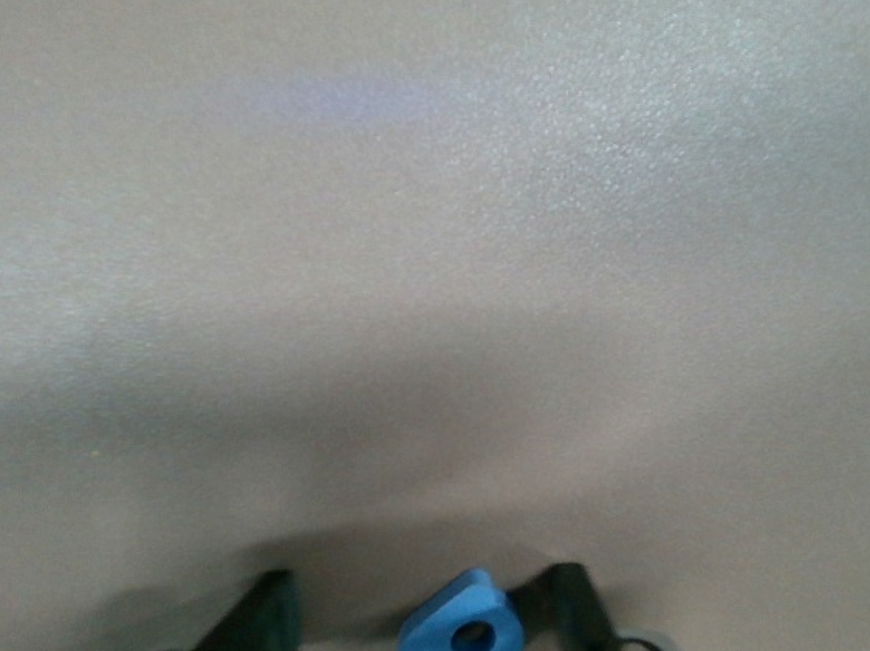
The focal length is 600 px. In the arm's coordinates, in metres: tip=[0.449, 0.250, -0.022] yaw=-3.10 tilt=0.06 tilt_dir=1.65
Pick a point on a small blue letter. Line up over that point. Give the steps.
Small blue letter: at (462, 642)
Spot straight below the gripper: (425, 585)
Gap right in the image ≈ 0.010 m
Gap up in the image ≈ -0.005 m
Image right, in the arm's axes = (cos(yaw), sin(yaw)) = (cos(-3.10), sin(-3.10)) = (-0.999, -0.042)
Image up, in the arm's axes = (-sin(yaw), cos(yaw)) = (0.042, -0.999)
Move = gap right * image right + gap up * image up = 0.010 * (-0.999, -0.042) + (-0.005) * (0.042, -0.999) = (-0.010, 0.005) m
New position = tip + move = (0.449, 0.250) + (-0.010, 0.005) = (0.439, 0.255) m
Length of the move = sqrt((-0.010)^2 + 0.005^2) = 0.011 m
Lined up before moving (within 0.02 m)? 0.011 < 0.02, so yes
